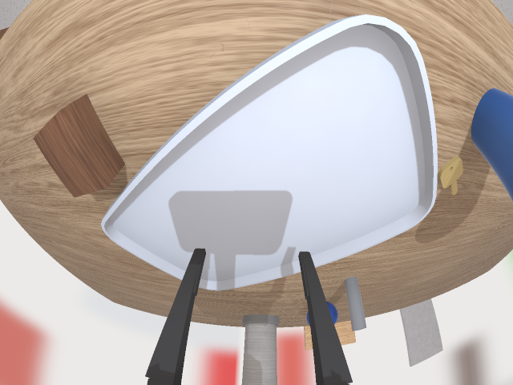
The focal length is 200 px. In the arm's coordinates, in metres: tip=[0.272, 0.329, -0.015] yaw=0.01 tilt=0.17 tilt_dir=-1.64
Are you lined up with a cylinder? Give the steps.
Cylinder: pixel (355, 304)
Going straight down, the gripper lands at: (253, 225)
Offset right in the picture ≈ 0.134 m
Offset up in the picture ≈ -0.120 m
Picture right, in the arm's axes = (cos(yaw), sin(yaw)) = (cos(0.01), sin(0.01)) = (1.000, 0.010)
Picture up, in the arm's axes = (-sin(yaw), cos(yaw)) = (-0.010, 1.000)
Move = offset right · picture right + offset up · picture up = 0.134 · (1.000, 0.010) + (-0.120) · (-0.010, 1.000) = (0.135, -0.119) m
Target = tip + move = (0.272, 0.329) + (0.135, -0.119) = (0.407, 0.210) m
Distance to move = √(0.135² + (-0.119)²) = 0.180 m
Lined up (within 0.02 m)? 0.180 ≥ 0.02, so no
